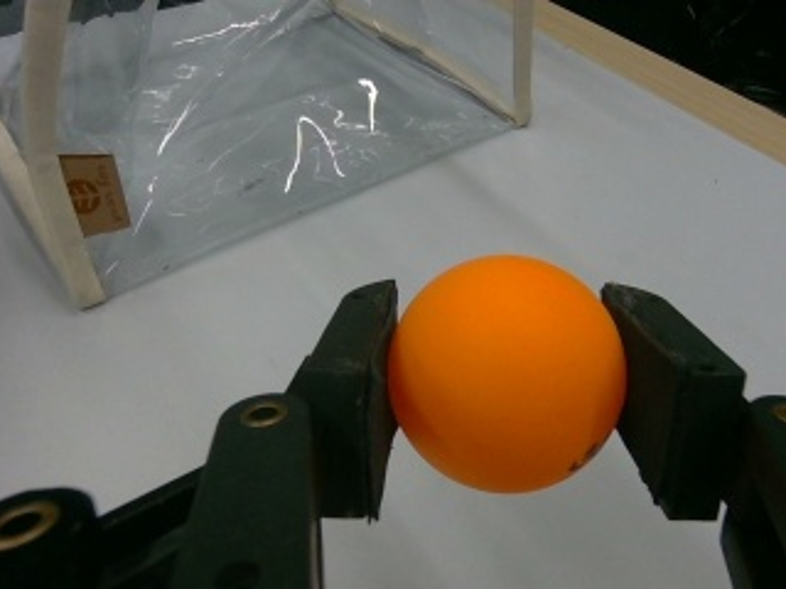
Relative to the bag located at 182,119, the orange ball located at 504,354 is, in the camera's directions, 16.4 cm to the right, 11.0 cm down and 23.5 cm back.
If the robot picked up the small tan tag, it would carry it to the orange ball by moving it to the right in the frame.
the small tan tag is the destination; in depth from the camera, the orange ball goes farther
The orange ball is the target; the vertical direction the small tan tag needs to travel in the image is down.
